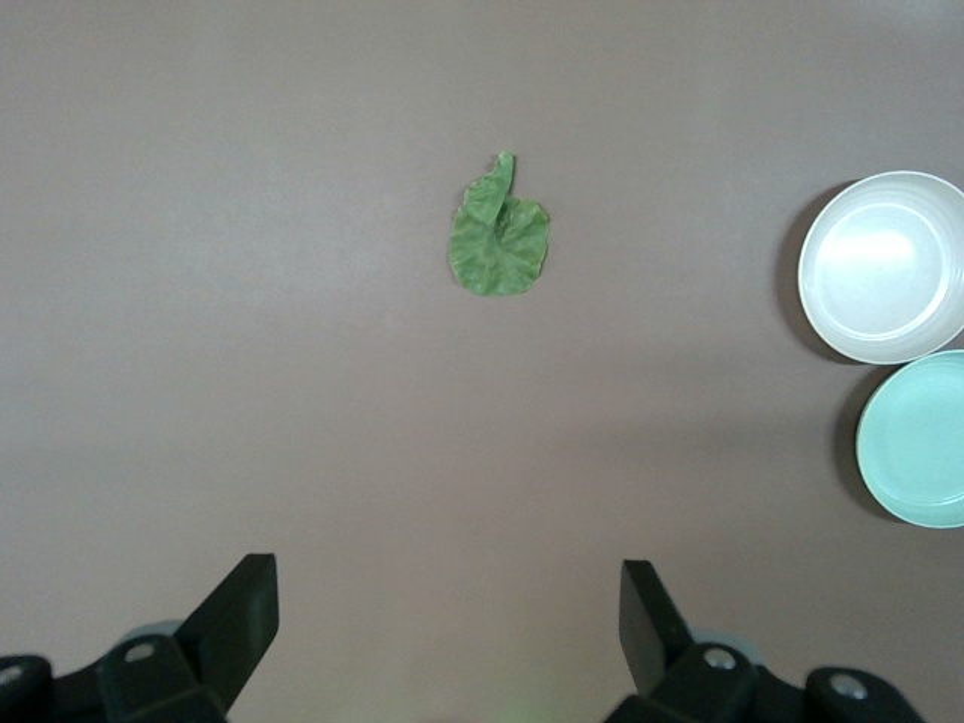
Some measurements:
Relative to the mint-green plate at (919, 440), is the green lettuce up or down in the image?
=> up
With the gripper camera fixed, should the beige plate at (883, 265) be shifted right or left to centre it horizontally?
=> left
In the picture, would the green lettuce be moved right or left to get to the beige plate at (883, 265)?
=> right
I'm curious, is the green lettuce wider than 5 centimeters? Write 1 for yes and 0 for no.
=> 1
